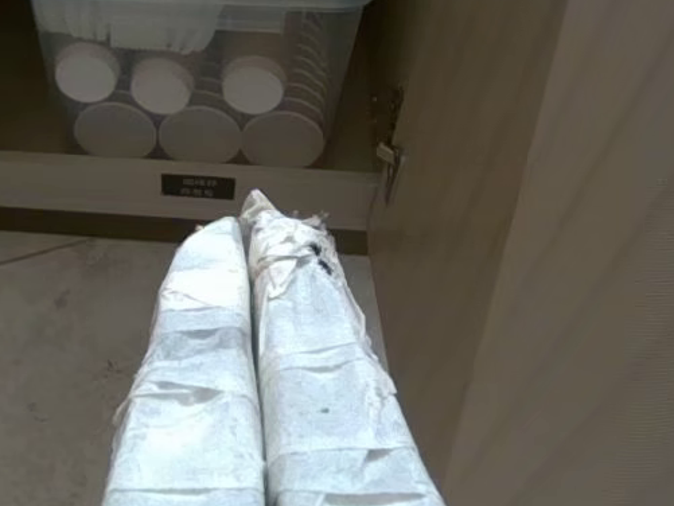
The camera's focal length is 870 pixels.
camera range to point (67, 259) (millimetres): 876
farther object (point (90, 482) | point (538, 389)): point (90, 482)
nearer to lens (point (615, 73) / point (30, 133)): point (615, 73)
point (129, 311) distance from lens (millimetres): 849
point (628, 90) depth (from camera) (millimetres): 404
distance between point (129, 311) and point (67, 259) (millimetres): 94
